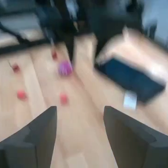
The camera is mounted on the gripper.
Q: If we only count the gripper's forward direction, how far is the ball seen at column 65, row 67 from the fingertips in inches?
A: 16.7 inches
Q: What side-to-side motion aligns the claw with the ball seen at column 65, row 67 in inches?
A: 0.8 inches left
